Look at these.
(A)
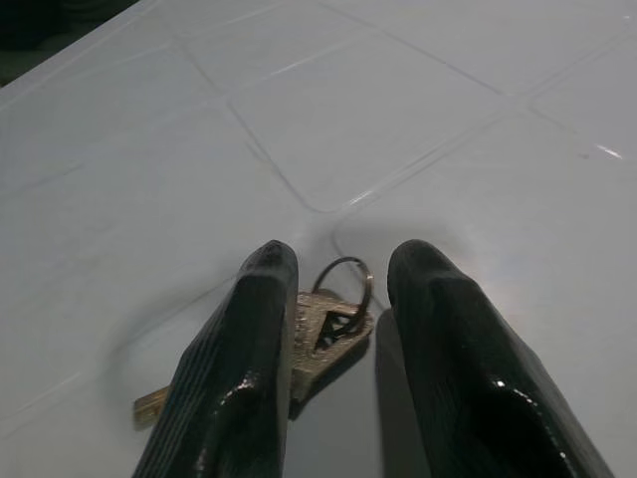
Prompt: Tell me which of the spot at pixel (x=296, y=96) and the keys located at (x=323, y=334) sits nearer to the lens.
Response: the keys located at (x=323, y=334)

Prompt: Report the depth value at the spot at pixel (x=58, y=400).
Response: around 4.1 inches

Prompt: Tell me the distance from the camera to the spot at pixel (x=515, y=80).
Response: around 7.4 inches

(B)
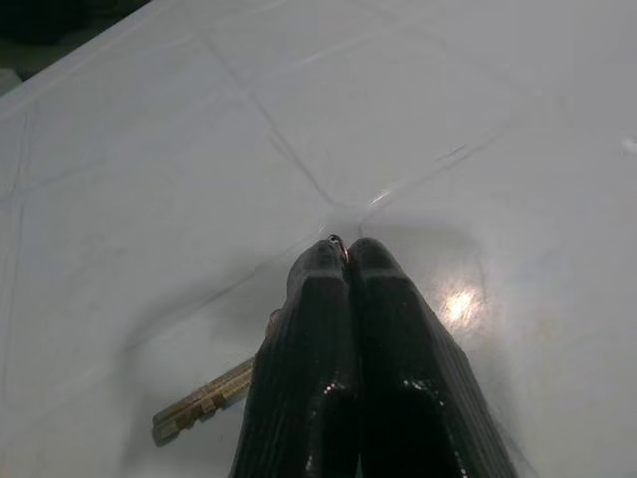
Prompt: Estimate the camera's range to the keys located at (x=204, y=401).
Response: around 3.8 inches

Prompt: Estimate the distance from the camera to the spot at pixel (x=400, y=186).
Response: around 5.5 inches

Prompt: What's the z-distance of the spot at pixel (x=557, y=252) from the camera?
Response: around 4.3 inches

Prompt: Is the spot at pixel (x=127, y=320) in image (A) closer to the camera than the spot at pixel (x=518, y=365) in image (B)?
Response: no

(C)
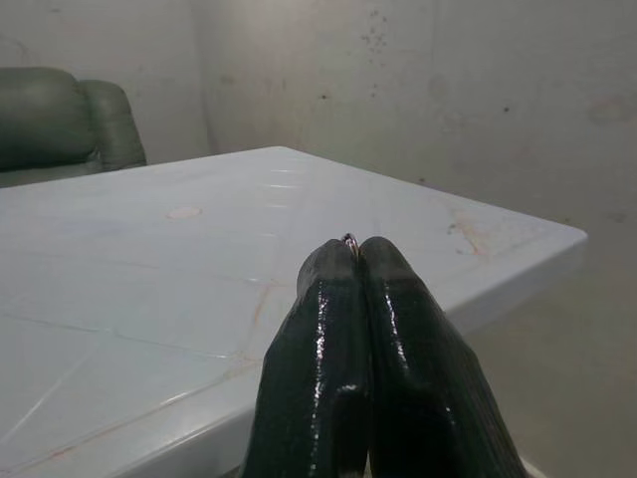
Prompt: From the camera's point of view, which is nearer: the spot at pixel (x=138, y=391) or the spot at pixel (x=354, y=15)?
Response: the spot at pixel (x=138, y=391)

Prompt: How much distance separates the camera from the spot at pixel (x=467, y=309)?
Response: around 13.5 inches

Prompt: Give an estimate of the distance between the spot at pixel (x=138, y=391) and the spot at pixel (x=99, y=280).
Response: around 7.3 inches

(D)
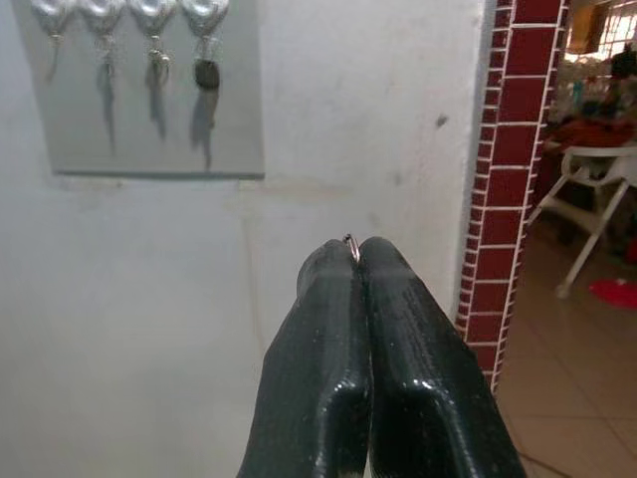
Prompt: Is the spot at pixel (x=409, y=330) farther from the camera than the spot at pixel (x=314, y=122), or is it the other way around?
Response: the spot at pixel (x=314, y=122)

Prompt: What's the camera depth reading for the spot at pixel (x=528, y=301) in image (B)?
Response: around 4.1 inches

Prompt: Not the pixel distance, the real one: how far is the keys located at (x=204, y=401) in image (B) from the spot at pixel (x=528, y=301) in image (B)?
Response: around 3.3 inches

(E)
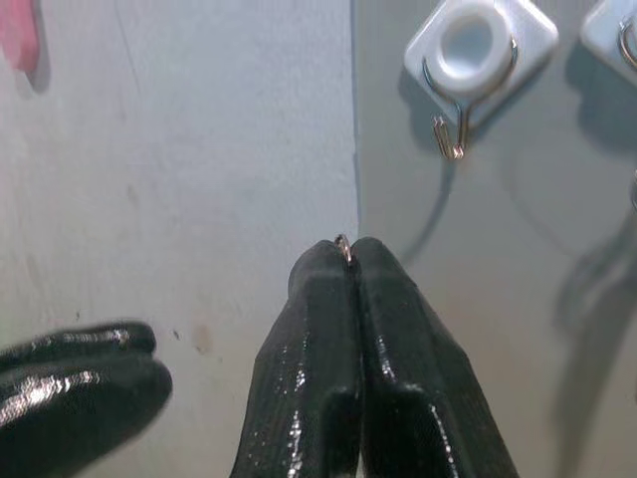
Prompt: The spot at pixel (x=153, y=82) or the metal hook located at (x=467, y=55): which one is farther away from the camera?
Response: the spot at pixel (x=153, y=82)

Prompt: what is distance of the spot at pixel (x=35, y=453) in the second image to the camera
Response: around 3.9 inches

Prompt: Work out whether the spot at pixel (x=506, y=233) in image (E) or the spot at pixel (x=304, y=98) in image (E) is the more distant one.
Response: the spot at pixel (x=304, y=98) in image (E)

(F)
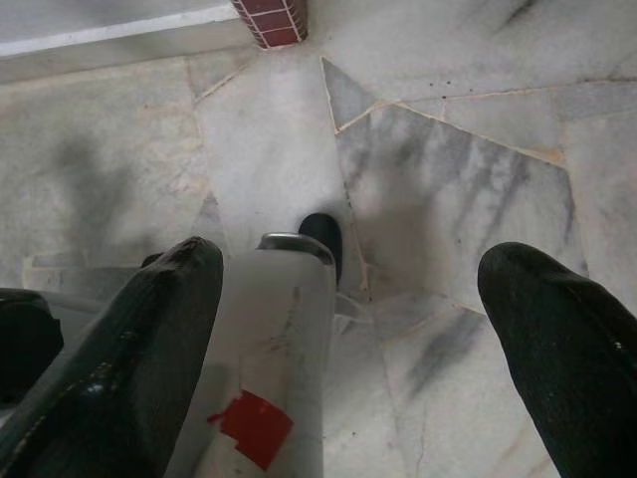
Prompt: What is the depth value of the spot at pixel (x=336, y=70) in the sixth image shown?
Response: around 23.6 inches

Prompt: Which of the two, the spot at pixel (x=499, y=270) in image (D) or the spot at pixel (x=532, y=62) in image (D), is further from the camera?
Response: the spot at pixel (x=499, y=270) in image (D)

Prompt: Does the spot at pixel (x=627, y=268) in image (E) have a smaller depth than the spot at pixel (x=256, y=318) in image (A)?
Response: no

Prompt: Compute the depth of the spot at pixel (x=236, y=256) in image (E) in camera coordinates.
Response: around 10.0 inches

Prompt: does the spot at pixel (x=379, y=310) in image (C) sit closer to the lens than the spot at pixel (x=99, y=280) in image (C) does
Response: yes

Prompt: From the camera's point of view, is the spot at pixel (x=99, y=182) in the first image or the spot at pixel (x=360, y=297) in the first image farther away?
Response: the spot at pixel (x=99, y=182) in the first image

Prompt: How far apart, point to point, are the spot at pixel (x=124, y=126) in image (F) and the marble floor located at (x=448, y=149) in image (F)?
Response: around 20.1 inches

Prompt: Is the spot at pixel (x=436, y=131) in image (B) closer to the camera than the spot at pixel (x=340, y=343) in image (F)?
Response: yes

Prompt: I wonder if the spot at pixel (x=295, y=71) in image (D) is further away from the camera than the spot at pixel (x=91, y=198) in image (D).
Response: no

